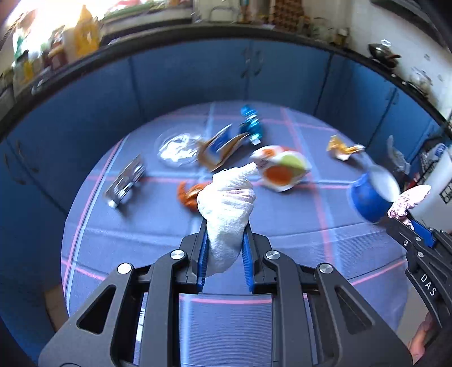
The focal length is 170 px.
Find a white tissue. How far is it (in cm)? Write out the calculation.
Pixel: (225, 201)
Opposite edges: (223, 271), (227, 169)
Size in pixels = sqrt((227 - 223)^2 + (271 - 169)^2) = 102 px
True size: about 6.7 cm
Distance = focal length * true size / size in pixels = 170 * 6.7 / 102 = 11.2 cm
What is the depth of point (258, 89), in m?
0.602
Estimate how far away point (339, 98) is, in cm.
111.9
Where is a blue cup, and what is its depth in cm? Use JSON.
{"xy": [372, 205], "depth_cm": 18.0}
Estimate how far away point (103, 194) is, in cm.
21.4
